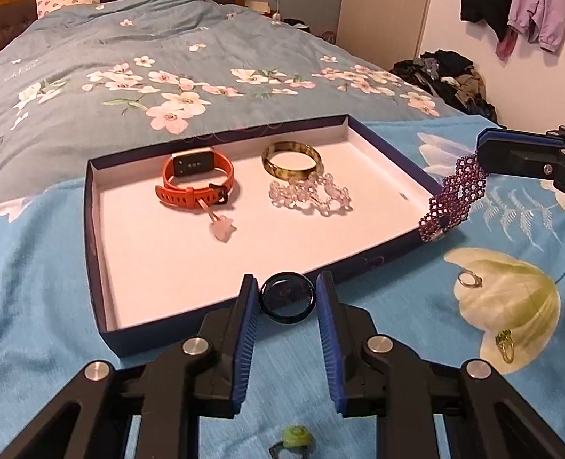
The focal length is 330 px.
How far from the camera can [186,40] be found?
104.2cm

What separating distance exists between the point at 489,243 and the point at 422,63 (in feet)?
5.294

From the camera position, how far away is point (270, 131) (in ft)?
1.114

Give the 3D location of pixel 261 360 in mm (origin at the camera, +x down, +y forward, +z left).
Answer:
(79, 187, 13)

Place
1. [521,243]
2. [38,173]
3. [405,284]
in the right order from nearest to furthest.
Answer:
[405,284] → [521,243] → [38,173]

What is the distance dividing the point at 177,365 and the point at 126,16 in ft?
5.975

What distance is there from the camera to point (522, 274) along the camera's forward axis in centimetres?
24.6

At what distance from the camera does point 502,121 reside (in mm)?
1389

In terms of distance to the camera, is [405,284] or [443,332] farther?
[405,284]

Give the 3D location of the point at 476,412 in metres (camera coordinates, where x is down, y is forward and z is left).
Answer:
(0.041, 0.054, -0.042)

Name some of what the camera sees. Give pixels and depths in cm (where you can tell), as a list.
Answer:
- dark blue tray (98,261): 19.8 cm
- silver ring (470,280)
- pale pink charm (223,228): 25.6 cm
- green stone (504,344): 19.6 cm
- orange watch (197,181)
- gold bangle (293,161)

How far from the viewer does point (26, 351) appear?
0.155 m

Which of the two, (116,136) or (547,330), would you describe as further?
(116,136)

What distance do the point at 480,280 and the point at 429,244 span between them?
5.8cm

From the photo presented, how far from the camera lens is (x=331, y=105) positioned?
26.13 inches

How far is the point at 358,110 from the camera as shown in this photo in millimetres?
665

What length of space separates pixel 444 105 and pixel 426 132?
472 millimetres

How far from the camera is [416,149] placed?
388mm
